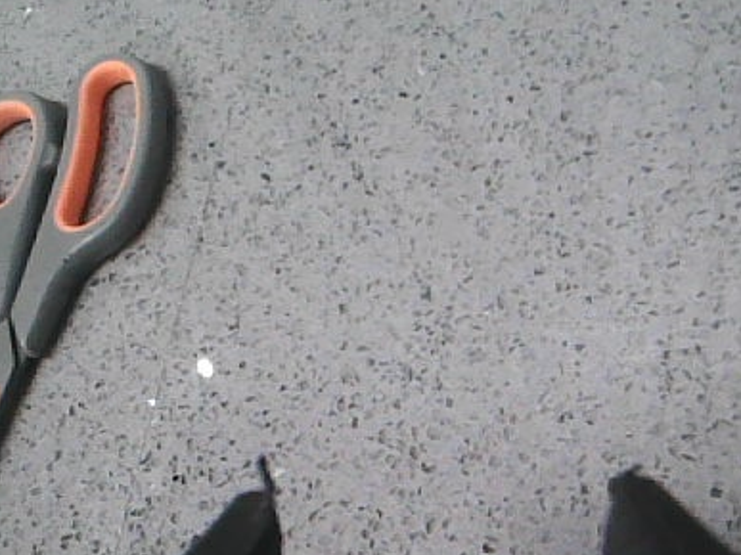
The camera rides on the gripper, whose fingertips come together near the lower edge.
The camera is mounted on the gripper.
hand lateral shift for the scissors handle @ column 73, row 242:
Left: 11.3 centimetres
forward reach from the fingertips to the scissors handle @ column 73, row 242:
17.9 centimetres
